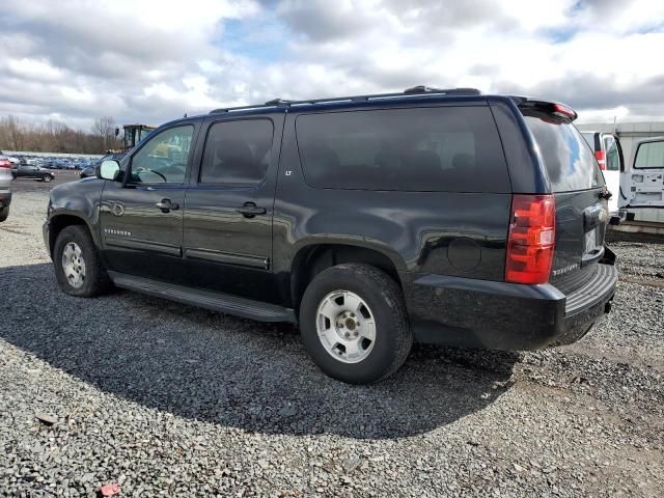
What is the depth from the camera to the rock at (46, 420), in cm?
288.3
